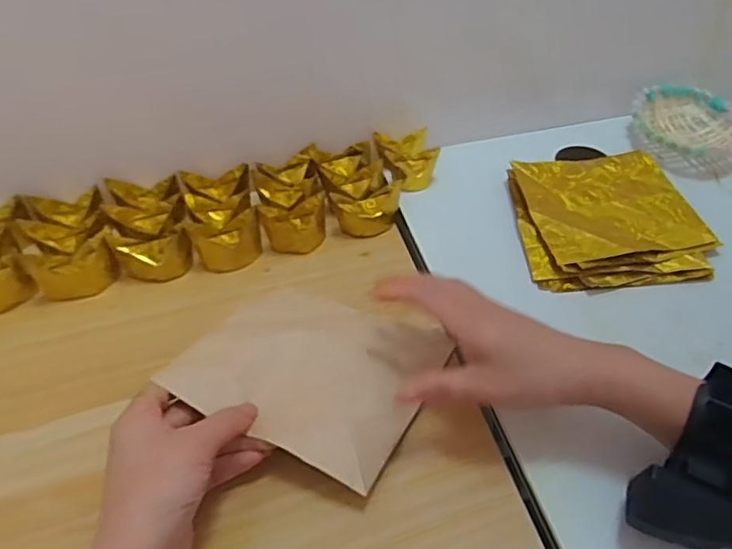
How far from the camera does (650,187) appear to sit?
544 millimetres

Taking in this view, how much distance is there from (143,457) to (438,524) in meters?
0.168

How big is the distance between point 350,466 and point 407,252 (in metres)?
0.209

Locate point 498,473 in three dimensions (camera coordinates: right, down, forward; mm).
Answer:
(86, 126, 387)

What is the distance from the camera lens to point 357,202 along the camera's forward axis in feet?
1.808

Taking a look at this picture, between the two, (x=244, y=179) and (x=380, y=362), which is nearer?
(x=380, y=362)

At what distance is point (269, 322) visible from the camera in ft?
1.500

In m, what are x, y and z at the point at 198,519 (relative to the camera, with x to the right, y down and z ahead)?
(-0.091, 0.139, 0.382)

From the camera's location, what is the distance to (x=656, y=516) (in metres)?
0.324

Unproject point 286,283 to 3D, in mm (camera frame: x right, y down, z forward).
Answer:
(-58, 6, 515)

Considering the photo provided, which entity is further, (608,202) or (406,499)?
(608,202)

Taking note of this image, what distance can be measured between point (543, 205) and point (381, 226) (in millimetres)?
145

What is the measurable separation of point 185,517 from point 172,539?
0.037 feet

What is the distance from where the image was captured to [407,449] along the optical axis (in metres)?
0.400

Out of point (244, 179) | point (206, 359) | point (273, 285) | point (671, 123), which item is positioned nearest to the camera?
point (206, 359)

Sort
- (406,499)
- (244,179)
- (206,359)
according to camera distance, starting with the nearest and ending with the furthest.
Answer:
(406,499)
(206,359)
(244,179)

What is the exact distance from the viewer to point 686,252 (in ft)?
1.577

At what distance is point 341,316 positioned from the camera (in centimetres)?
46.9

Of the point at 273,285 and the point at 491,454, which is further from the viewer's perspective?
the point at 273,285

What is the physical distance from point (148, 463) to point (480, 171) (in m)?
0.396

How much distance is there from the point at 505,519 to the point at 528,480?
26mm

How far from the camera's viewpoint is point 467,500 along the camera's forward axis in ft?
1.250

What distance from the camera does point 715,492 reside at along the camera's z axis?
0.307 meters
